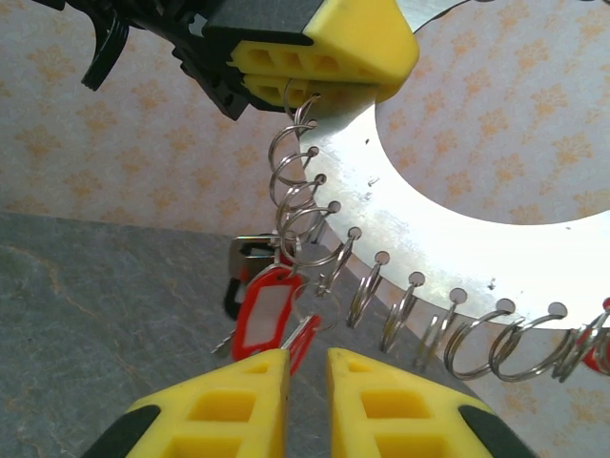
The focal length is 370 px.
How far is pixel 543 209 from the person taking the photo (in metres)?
0.597

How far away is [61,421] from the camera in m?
0.322

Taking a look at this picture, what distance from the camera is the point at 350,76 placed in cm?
12.8

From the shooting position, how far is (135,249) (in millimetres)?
603

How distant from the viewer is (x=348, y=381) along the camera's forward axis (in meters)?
0.073

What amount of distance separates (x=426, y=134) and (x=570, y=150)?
0.274 meters

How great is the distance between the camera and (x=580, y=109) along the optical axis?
574 millimetres

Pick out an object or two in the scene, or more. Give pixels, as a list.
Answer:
- keyring (457, 248)

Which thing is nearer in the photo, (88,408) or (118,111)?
(88,408)

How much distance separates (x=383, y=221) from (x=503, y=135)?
65.9 centimetres

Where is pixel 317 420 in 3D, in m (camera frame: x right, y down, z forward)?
(0.011, 0.229, 0.436)

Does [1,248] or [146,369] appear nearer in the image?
[146,369]

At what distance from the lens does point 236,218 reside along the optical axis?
2.837 feet

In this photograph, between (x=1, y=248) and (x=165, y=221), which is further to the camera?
(x=165, y=221)

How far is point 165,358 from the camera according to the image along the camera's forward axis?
429 millimetres

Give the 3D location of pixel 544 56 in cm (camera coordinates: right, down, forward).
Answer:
(39.8, -28.5, 62.3)

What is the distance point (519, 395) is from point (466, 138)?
1.497 feet

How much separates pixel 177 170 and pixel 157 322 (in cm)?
35.6
